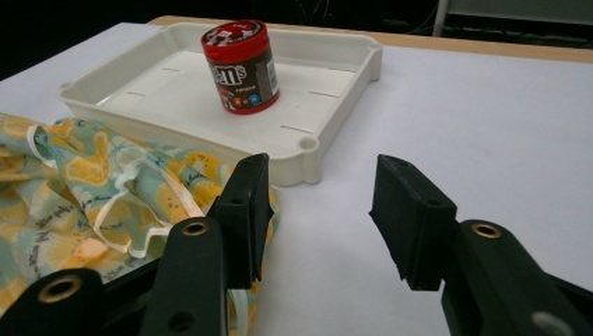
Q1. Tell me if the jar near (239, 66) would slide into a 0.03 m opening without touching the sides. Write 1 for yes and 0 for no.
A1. 0

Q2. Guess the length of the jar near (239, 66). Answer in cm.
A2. close to 9.0 cm

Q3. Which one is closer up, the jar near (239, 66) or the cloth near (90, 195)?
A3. The cloth is closer.

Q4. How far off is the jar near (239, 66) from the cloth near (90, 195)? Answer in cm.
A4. Just about 16.3 cm.

